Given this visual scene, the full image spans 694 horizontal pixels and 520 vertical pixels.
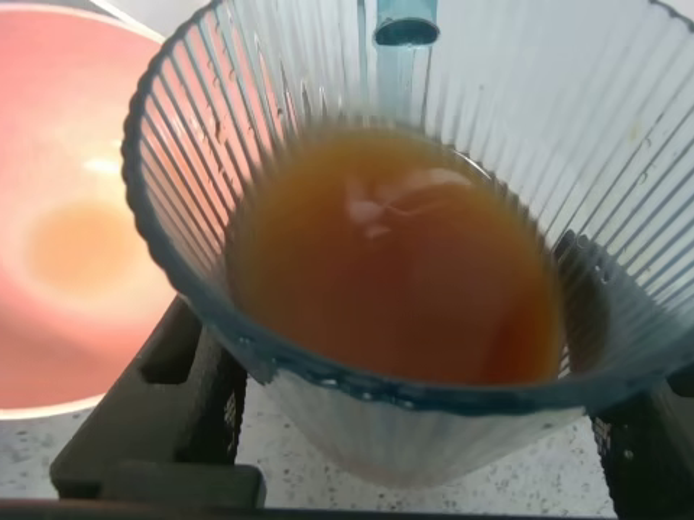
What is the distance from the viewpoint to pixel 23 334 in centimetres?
19.0

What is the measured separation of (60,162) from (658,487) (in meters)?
0.242

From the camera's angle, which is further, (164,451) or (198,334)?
(198,334)

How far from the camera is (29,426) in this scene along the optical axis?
7.78 inches

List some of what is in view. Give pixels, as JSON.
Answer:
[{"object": "ribbed translucent cup", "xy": [662, 233]}]

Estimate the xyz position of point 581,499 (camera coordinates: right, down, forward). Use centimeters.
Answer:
(14.0, 14.2, 26.8)

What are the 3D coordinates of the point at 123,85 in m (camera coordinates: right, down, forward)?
(-0.094, -0.074, 0.204)

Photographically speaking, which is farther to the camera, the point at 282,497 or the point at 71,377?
the point at 282,497

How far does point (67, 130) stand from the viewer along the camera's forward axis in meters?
0.211

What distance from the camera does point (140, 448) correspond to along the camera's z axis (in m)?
0.068

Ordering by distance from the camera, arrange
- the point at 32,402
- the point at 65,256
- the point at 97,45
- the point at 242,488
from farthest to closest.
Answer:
the point at 65,256 > the point at 97,45 > the point at 32,402 > the point at 242,488

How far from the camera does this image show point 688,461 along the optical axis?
6.5cm

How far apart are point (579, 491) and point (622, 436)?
0.232 meters

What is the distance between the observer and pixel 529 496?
0.847 ft

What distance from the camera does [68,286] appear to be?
0.695 ft

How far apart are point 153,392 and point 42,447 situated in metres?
0.163

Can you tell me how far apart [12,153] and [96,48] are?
59 mm

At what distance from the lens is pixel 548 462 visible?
0.269m
